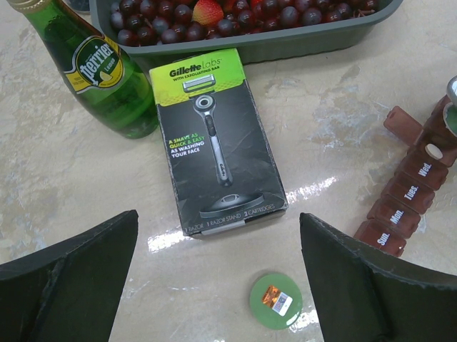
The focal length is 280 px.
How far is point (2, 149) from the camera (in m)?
0.346
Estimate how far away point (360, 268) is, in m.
0.079
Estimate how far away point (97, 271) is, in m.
0.103
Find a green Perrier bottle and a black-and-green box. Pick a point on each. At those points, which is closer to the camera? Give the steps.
Green Perrier bottle: at (107, 82), depth ~ 23.3 cm
Black-and-green box: at (227, 185), depth ~ 25.7 cm
Compare the depths: 23.3 < 25.7
Closer to the camera: green Perrier bottle
